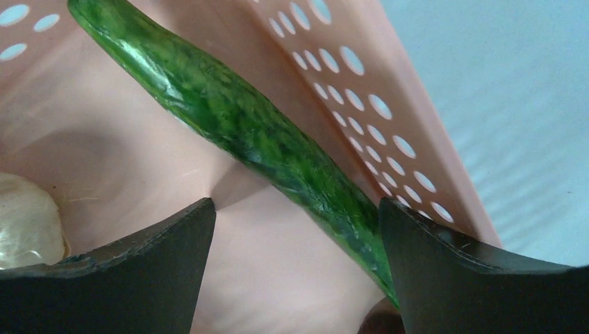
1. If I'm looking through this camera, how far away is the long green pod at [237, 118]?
approx. 10.2cm
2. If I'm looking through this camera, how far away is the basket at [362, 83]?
approx. 8.7cm
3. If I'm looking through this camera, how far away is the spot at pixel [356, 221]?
approx. 13.2cm
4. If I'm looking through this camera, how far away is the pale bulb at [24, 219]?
approx. 10.5cm
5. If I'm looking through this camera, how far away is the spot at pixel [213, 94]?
approx. 9.7cm
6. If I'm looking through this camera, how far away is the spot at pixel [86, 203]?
approx. 13.9cm
